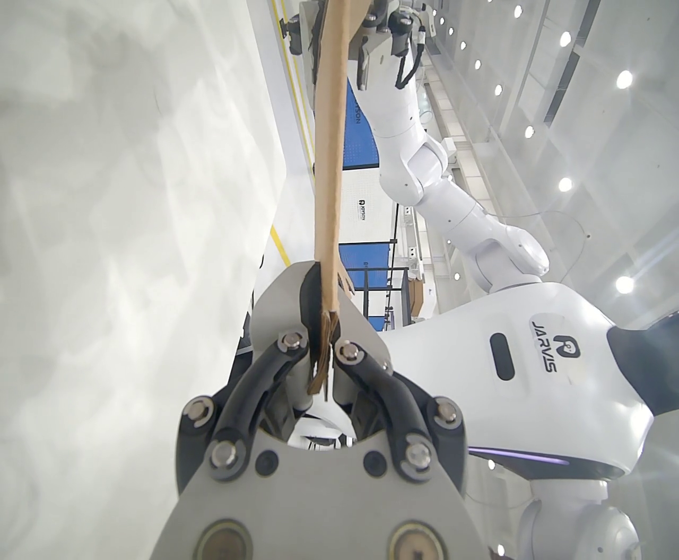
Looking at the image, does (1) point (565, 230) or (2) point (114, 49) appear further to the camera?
(1) point (565, 230)

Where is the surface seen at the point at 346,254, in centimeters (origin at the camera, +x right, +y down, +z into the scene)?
(34.4, -47.1, 398.4)

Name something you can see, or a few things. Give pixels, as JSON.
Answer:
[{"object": "carton", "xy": [332, 158]}]

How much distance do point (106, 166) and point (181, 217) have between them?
0.091 m

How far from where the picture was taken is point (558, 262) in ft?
12.602

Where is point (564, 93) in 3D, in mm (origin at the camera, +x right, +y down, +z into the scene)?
(3539, -2819, 3378)

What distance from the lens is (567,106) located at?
10.949 feet

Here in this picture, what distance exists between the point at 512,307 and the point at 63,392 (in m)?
0.523

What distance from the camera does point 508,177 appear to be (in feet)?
15.152

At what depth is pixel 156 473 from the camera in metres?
0.229

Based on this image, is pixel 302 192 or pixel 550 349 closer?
pixel 550 349

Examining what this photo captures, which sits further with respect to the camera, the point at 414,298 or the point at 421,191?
the point at 414,298

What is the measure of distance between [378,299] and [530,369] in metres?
3.811

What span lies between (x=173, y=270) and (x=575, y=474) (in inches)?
21.86

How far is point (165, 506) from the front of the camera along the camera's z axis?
235mm

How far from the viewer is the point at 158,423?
0.781 ft

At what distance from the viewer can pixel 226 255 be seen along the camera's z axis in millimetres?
374

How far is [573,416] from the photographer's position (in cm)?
29.3
